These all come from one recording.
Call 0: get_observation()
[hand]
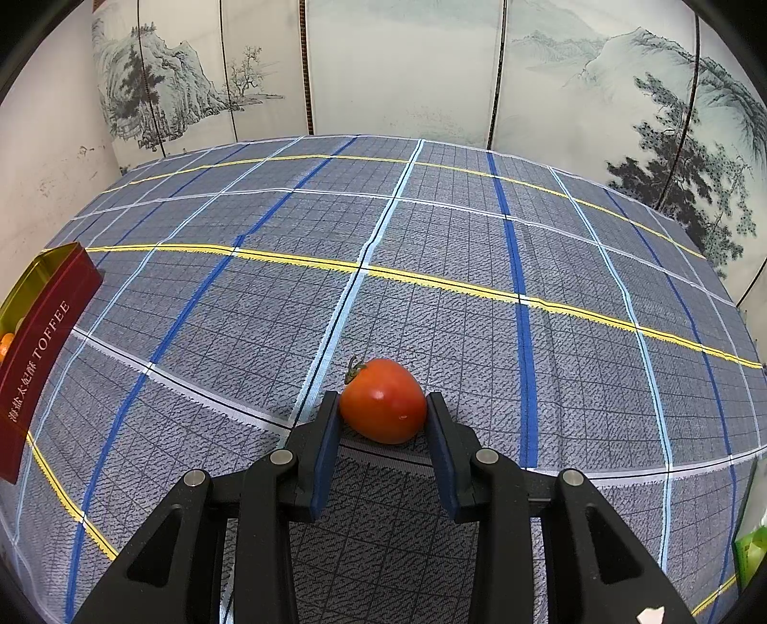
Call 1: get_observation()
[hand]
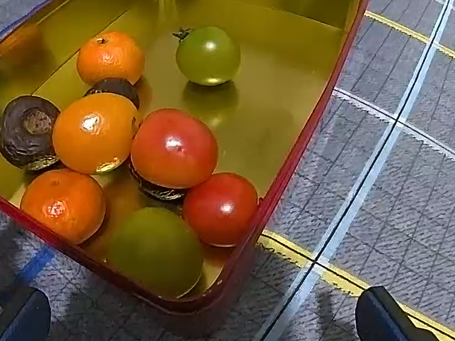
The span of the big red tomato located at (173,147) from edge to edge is 3.4 centimetres.
